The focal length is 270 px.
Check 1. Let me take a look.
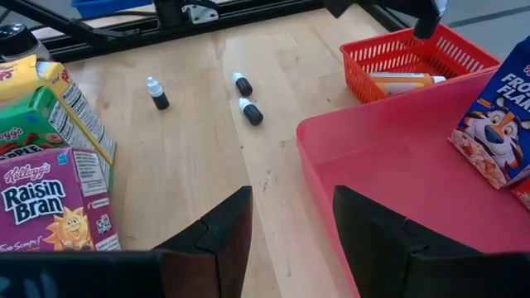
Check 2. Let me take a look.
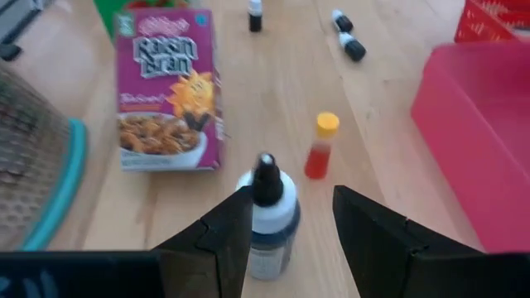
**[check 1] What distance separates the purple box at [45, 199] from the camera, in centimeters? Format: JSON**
{"answer_cm": 21.0}

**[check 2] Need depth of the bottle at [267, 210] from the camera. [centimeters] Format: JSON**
{"answer_cm": 11.3}

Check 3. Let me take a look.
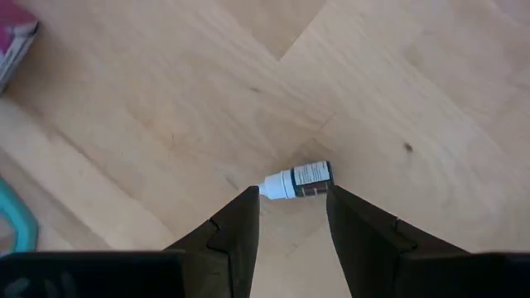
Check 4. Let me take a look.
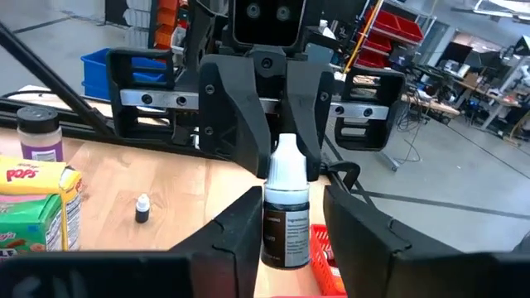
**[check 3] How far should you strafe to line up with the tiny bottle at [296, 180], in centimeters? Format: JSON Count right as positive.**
{"right_cm": 0.6}

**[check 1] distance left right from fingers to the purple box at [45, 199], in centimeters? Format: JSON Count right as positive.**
{"right_cm": -18.5}

